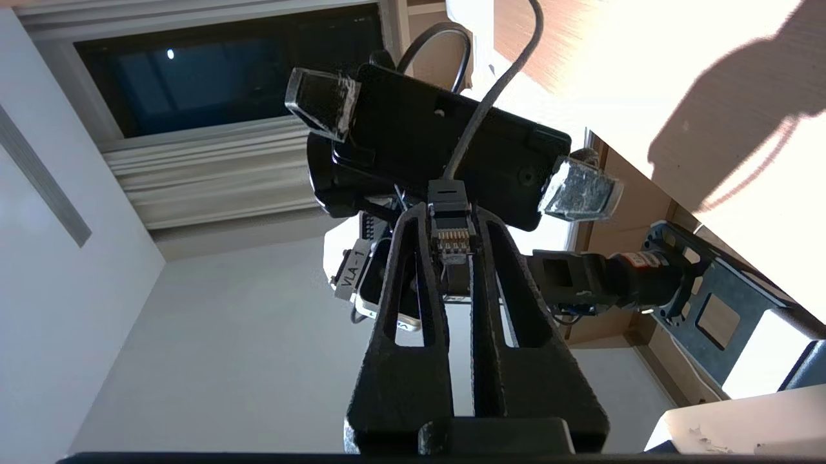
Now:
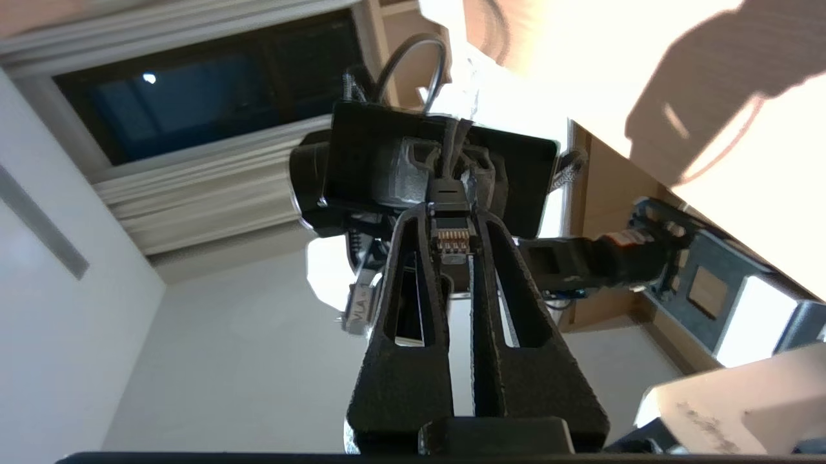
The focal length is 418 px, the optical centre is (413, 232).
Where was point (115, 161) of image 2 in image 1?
[127, 133]
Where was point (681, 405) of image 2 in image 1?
[694, 431]
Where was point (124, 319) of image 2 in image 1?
[121, 290]
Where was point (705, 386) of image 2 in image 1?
[719, 414]
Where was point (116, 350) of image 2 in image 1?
[110, 320]
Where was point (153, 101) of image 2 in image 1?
[171, 77]
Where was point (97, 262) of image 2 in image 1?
[99, 232]
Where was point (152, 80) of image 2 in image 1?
[172, 56]
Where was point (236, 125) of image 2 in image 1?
[251, 108]
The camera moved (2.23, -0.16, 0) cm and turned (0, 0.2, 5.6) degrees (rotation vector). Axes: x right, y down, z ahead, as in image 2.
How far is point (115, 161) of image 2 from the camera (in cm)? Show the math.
Same point in image 1: (127, 133)
Lens distortion: small
Without the rotation = (127, 133) rotated by (0, -0.2, -5.6) degrees = (117, 161)
Shift in x = 117 - 115 = 2 px, too small to triangulate
Estimated depth: about 386.7 cm
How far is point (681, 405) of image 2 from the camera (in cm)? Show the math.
Same point in image 1: (694, 431)
Lens distortion: small
Without the rotation = (694, 431) rotated by (0, -0.2, -5.6) degrees = (710, 402)
Shift in x = 710 - 681 = 29 px
Pixels from centre = 710 - 413 = 297 px
Depth = (focal length * move right - pixels from centre * move ahead) / shift = (418 * 2.23 - 297 * 0) / 29 = (932.14 - 0) / 29 = 932.14 / 29 = 32.1 cm
